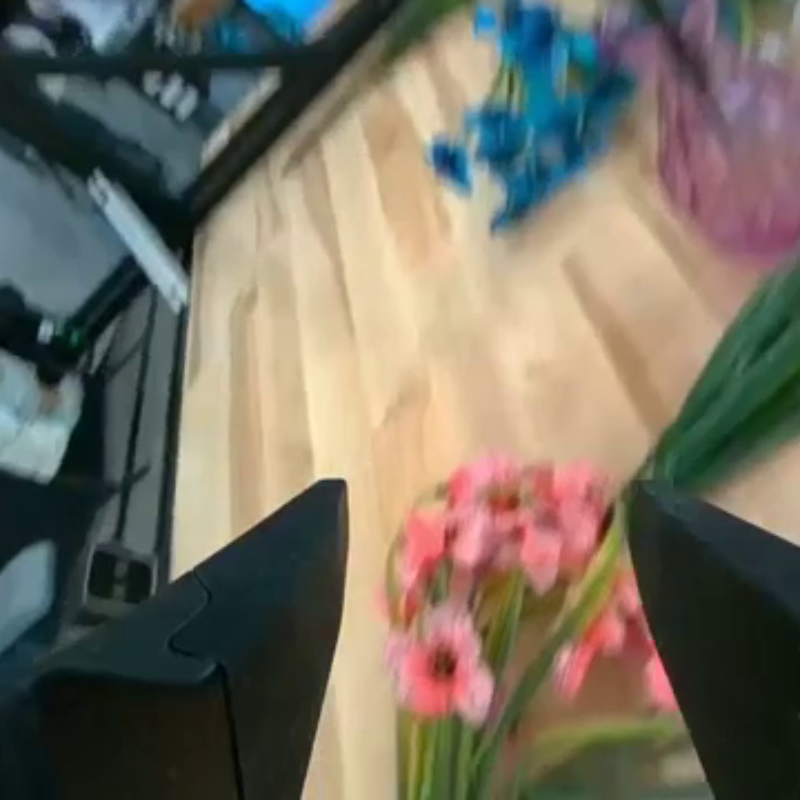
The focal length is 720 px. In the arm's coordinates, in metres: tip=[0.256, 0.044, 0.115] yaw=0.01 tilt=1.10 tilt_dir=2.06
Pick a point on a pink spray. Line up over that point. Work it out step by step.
Pink spray: at (496, 565)
Spot straight below the gripper: (796, 650)
Error right in the image ≈ -0.083 m
Error up in the image ≈ 0.037 m
Image right, in the arm's axes = (cos(yaw), sin(yaw)) = (cos(0.01), sin(0.01)) = (1.000, 0.010)
Image up, in the arm's axes = (-sin(yaw), cos(yaw)) = (-0.010, 1.000)
Move = error right × image right + error up × image up = -0.083 × (1.000, 0.010) + 0.037 × (-0.010, 1.000) = (-0.083, 0.036) m
Target = tip + move = (0.256, 0.044) + (-0.083, 0.036) = (0.173, 0.080) m
Distance to move = √((-0.083)² + 0.036²) = 0.090 m
Lined up to begin with (within 0.02 m)? 0.090 ≥ 0.02, so no
